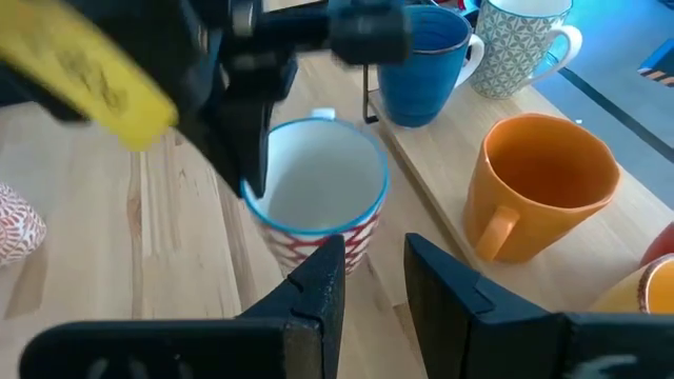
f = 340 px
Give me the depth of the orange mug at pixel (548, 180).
~11.0 in

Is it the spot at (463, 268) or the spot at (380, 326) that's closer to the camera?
the spot at (463, 268)

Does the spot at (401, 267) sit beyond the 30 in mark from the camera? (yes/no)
no

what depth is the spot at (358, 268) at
~13.3 in

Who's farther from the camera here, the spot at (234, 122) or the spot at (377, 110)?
the spot at (377, 110)

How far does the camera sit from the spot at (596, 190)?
~9.1 in

